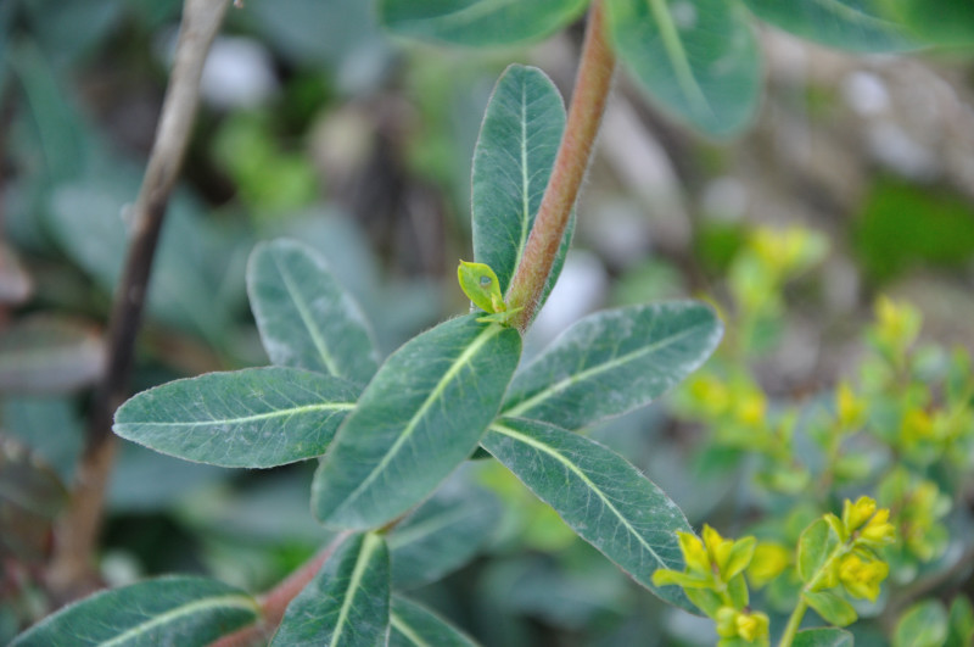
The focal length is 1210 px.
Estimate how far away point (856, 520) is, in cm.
21.5
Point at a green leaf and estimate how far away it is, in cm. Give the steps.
Location: (515, 169)
Edge pixels: (505, 294), (527, 67)
Span in the image = sqrt((527 - 505)^2 + (294 - 67)^2) = 228 px
True span: about 4.3 cm
Depth = focal length * true span / span in the image = 1210 * 4.3 / 228 = 22.8 cm
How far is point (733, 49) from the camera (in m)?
0.23
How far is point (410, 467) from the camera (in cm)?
19.8
